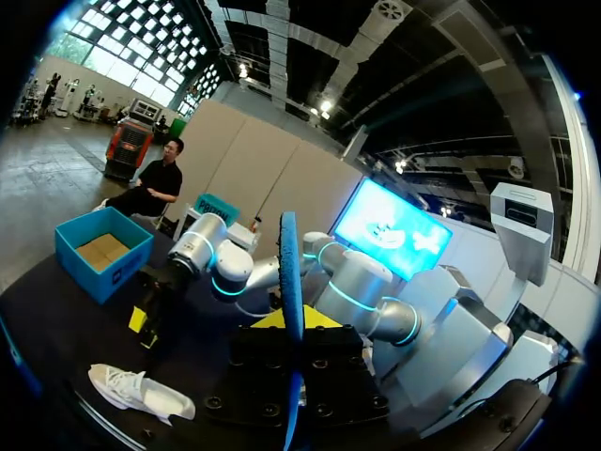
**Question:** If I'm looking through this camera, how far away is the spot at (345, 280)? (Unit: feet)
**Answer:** Around 1.3ft.

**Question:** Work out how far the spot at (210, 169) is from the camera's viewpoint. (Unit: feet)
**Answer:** Around 7.1ft.

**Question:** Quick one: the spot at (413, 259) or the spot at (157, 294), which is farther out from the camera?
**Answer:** The spot at (413, 259) is deeper.

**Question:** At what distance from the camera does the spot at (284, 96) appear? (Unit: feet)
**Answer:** Its depth is about 18.3ft.

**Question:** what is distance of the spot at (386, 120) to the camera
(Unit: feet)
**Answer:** It's 14.0ft away.

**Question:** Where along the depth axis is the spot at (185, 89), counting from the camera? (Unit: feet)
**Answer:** Its depth is about 14.6ft.

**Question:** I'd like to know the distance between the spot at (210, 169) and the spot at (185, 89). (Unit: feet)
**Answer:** ~17.0ft

